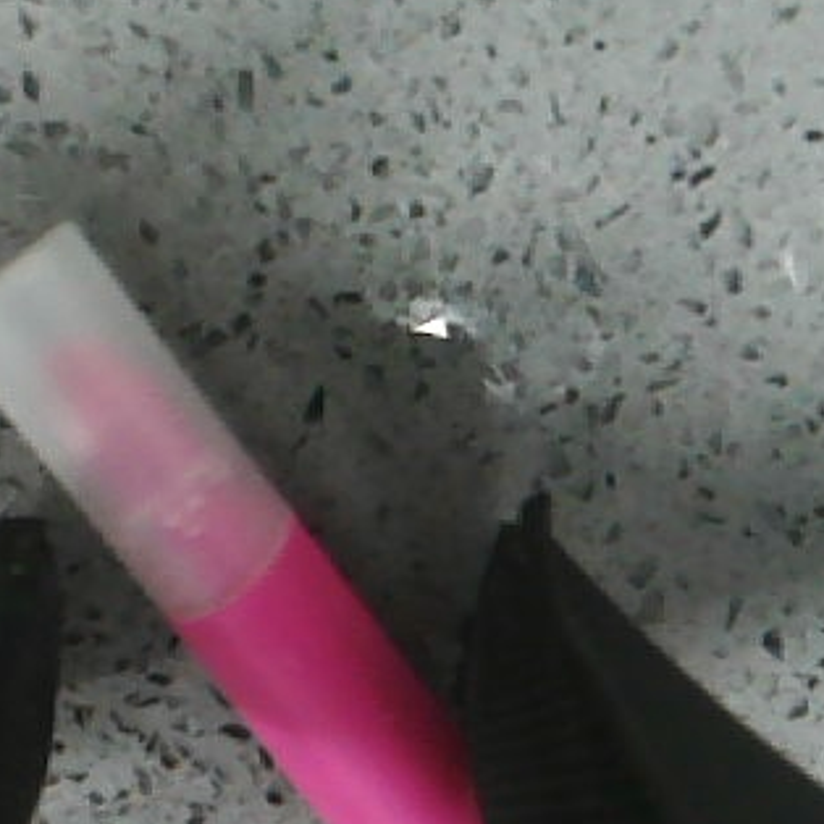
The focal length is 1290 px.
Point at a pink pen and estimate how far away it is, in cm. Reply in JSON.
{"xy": [48, 329], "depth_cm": 11.4}
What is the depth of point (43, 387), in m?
0.113
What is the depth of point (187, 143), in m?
0.120
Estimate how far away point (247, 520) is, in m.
0.114
